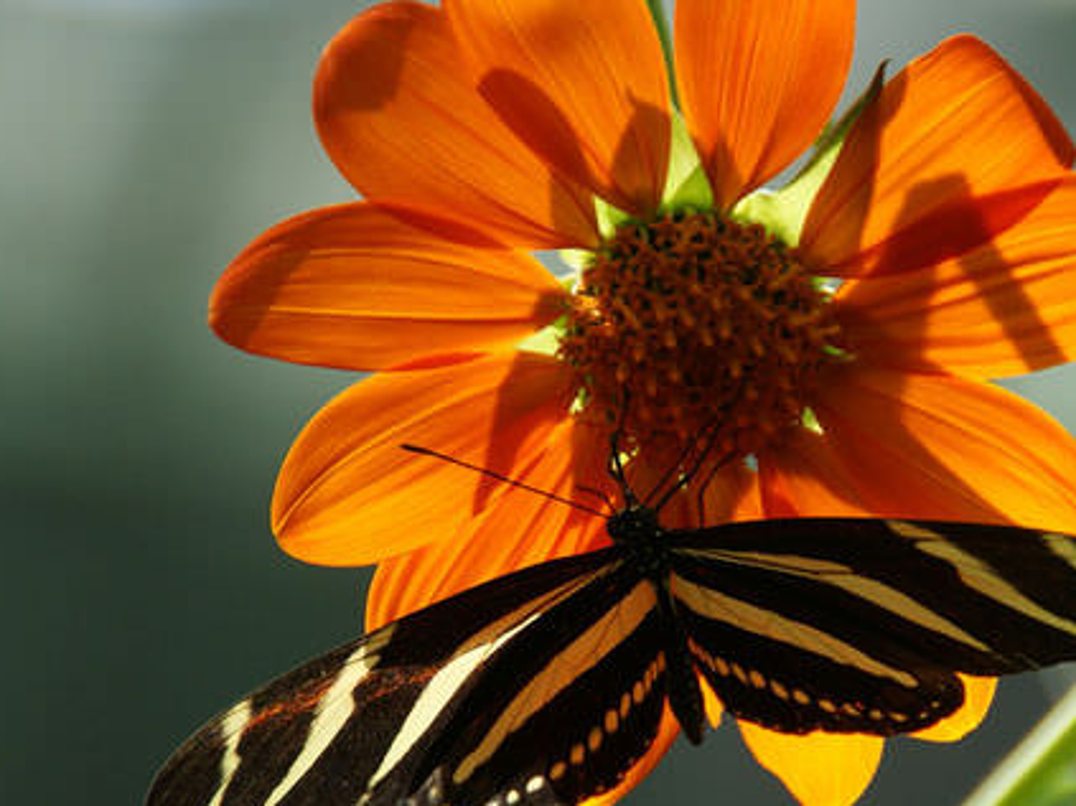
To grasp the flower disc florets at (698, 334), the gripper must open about 1.9 cm.
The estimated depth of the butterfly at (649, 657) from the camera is 23.2 cm.
